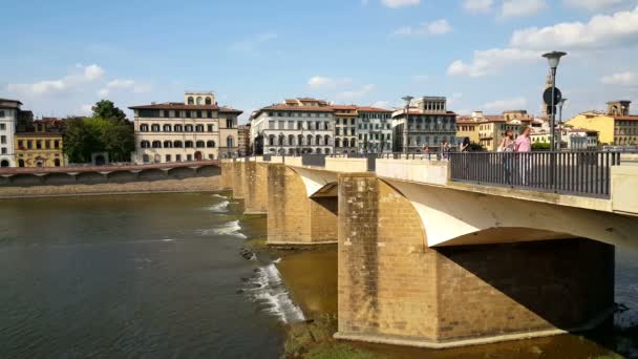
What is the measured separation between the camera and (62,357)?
12.6m

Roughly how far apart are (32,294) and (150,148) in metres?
54.6

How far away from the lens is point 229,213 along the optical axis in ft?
131

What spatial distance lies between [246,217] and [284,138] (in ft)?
127

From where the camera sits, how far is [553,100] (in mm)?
8836

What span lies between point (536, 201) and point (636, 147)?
13.5 feet

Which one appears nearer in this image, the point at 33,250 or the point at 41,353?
the point at 41,353

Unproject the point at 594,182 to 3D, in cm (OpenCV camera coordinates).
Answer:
(387, 4, 634)

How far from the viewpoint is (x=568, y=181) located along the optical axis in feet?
22.0

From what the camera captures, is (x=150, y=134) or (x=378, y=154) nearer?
(x=378, y=154)

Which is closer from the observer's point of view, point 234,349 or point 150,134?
point 234,349

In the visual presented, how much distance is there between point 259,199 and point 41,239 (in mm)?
15907

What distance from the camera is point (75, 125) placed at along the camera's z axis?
218 feet

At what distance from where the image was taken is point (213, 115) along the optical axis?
240 ft

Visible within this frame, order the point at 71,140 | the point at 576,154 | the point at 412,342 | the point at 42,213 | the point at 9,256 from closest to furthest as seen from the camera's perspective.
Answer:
the point at 576,154, the point at 412,342, the point at 9,256, the point at 42,213, the point at 71,140

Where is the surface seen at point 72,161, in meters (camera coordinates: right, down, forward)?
(-37.85, -2.82, 69.44)

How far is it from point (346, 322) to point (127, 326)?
284 inches

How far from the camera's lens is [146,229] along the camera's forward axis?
32.8m

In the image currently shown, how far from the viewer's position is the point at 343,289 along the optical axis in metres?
13.0

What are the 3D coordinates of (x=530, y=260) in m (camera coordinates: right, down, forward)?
(5.78, 2.22, 12.34)

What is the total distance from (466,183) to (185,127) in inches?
2669

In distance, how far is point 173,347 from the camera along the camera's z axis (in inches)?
512

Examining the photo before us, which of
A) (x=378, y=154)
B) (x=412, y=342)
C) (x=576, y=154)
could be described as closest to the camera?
(x=576, y=154)
